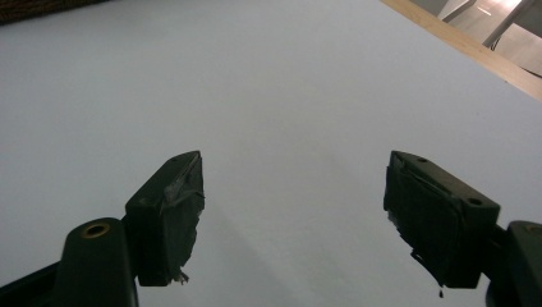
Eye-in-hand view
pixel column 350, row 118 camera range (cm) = 25.4
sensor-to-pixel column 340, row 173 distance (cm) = 22.0
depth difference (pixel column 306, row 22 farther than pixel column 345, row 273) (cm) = 14.9
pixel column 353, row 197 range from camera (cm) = 21.0
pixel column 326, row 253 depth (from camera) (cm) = 18.4
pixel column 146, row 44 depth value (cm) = 26.5
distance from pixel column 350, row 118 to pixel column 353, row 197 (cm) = 8.0
